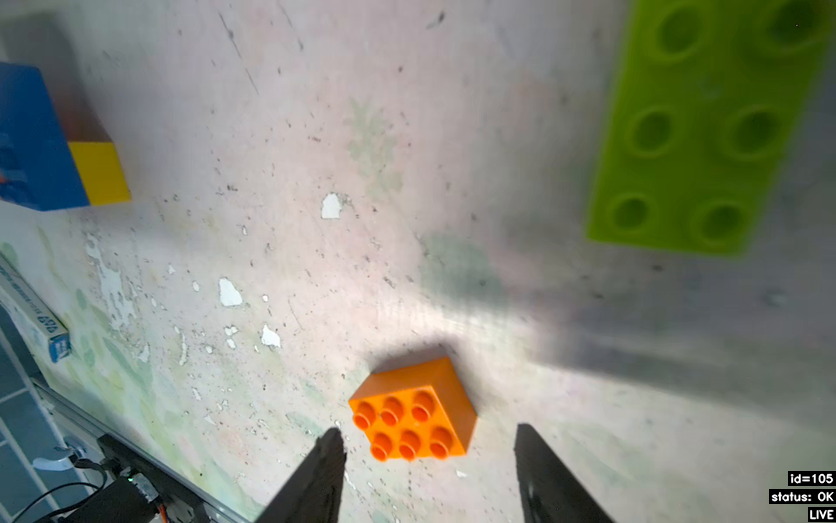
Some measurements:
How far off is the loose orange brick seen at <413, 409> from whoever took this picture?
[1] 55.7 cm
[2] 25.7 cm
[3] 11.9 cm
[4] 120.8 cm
3
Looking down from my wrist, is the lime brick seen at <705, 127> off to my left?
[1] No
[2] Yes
1
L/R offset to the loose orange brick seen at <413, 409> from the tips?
0.4 cm to the left
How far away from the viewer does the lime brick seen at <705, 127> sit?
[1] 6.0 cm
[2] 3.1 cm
1
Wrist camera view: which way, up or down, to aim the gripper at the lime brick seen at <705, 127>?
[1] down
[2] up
2
